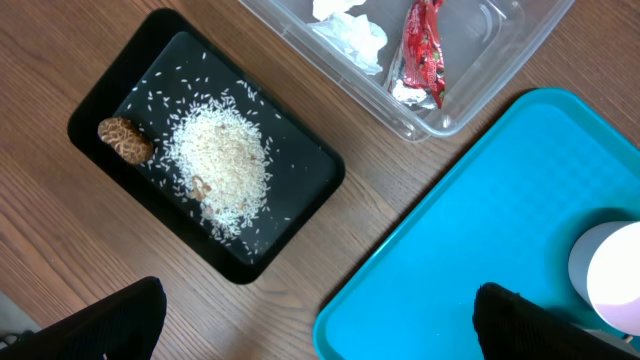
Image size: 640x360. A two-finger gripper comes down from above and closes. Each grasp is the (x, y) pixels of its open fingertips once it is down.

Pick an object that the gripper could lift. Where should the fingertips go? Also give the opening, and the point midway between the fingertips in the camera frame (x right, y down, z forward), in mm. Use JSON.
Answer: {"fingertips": [[115, 155], [147, 124]], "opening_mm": 54, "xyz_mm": [-227, -49, 384]}

